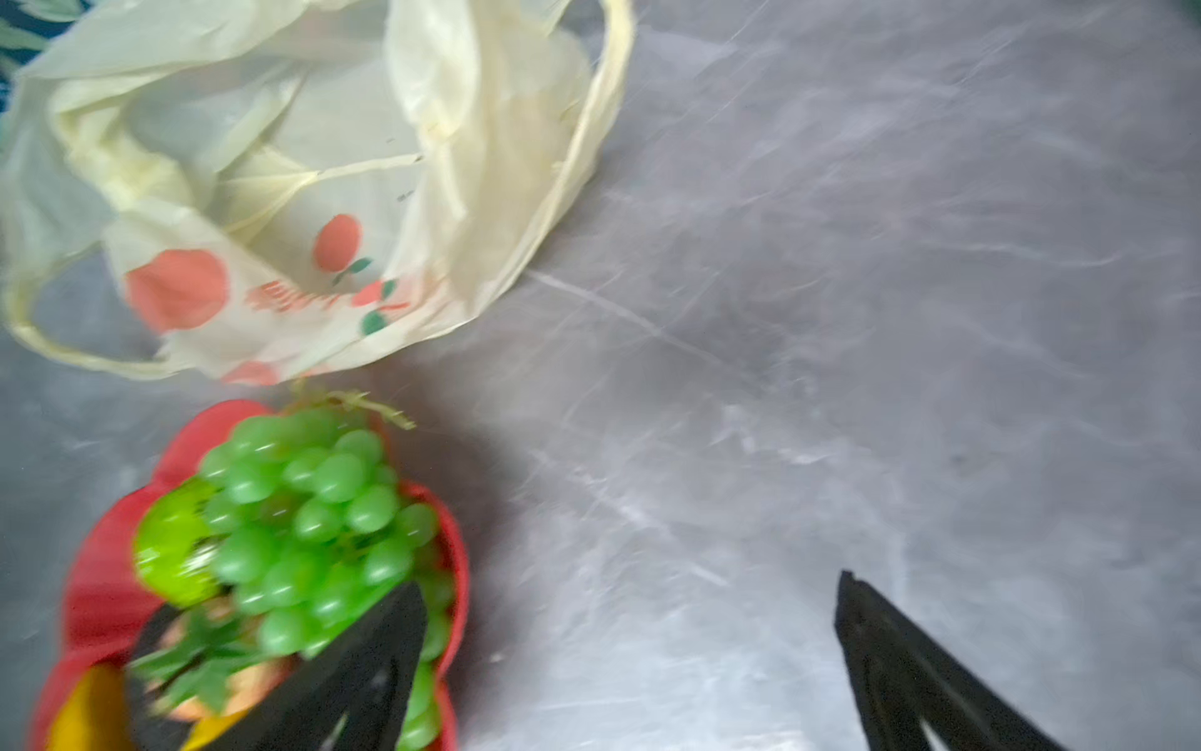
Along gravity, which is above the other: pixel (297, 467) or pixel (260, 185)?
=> Pixel (297, 467)
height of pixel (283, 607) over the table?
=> About 8.2 cm
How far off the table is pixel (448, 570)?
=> About 4.0 cm
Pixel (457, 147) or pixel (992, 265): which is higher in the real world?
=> Pixel (457, 147)
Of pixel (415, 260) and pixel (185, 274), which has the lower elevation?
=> Pixel (185, 274)
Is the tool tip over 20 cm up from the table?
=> Nope
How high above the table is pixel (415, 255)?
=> About 9.9 cm
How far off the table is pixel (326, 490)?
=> About 8.4 cm
